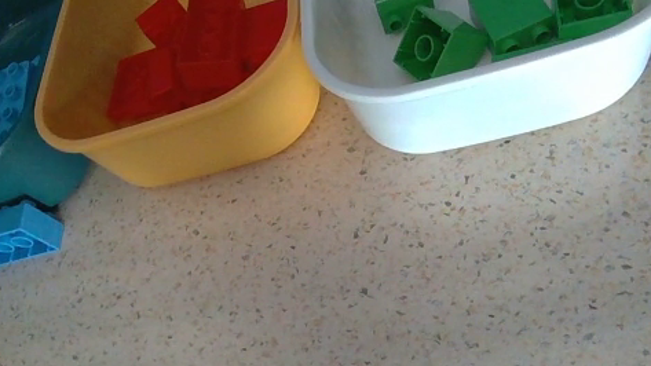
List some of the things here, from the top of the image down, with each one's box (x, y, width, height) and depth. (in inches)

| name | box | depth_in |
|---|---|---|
| green toy brick | [394, 7, 95, 73] | 10.9 |
| red toy brick | [107, 48, 80, 74] | 13.4 |

